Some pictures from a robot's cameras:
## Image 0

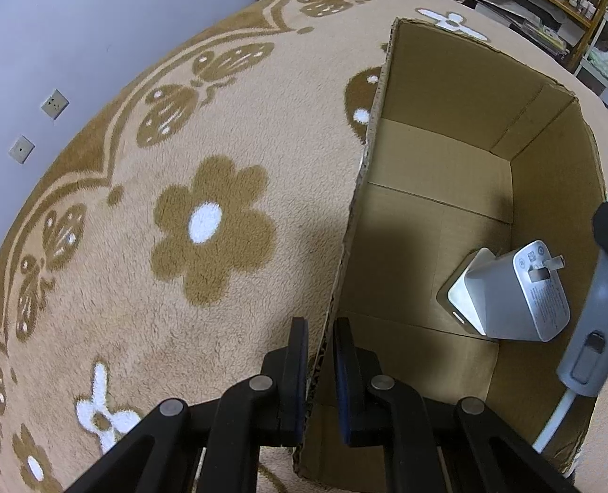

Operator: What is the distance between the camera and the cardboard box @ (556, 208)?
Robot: About 0.142 m from the camera.
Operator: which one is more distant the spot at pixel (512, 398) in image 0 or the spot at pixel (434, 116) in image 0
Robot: The spot at pixel (434, 116) in image 0 is farther.
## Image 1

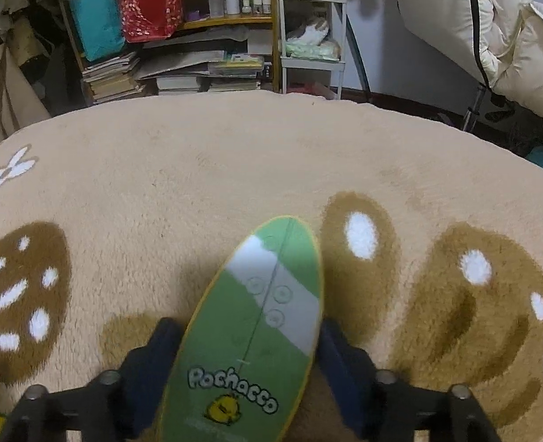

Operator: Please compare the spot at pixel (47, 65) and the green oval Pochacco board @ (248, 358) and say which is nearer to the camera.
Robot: That's the green oval Pochacco board @ (248, 358).
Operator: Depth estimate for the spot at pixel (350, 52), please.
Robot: About 0.941 m.
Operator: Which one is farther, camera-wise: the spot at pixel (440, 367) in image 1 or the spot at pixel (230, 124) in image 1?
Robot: That would be the spot at pixel (230, 124) in image 1.
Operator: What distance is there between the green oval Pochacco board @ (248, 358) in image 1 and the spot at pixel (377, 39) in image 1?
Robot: 1.199 m
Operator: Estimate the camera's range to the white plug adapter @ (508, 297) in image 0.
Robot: 0.125 m from the camera.
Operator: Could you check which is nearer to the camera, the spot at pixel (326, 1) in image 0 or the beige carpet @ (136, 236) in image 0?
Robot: The beige carpet @ (136, 236) in image 0, I think.
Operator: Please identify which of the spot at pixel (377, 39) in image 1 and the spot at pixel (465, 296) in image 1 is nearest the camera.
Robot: Closer: the spot at pixel (465, 296) in image 1
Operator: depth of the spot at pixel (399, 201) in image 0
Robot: It's about 0.212 m away.
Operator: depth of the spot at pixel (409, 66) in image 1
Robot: Around 0.937 m.
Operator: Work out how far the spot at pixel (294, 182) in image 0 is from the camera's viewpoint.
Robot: I'd say 0.226 m.
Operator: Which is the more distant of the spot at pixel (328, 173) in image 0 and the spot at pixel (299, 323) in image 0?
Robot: The spot at pixel (328, 173) in image 0 sits farther back.
